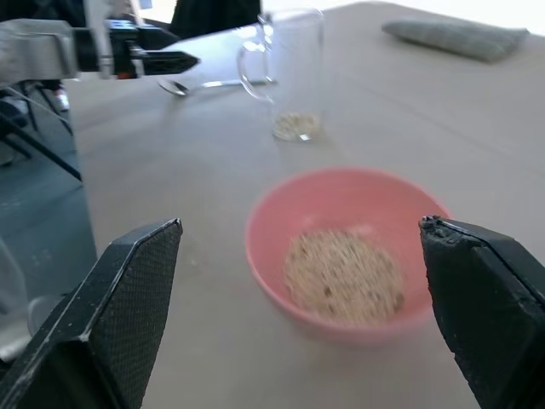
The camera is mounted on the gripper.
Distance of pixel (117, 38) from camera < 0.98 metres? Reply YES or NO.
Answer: YES
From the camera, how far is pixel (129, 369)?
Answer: Maybe 6.5 centimetres.
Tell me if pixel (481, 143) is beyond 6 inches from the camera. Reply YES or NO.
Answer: YES
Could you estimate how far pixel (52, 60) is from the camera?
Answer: 37.5 centimetres from the camera.
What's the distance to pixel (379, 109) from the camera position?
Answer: Maybe 44.9 centimetres.
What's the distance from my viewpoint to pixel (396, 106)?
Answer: Maybe 45.1 centimetres.
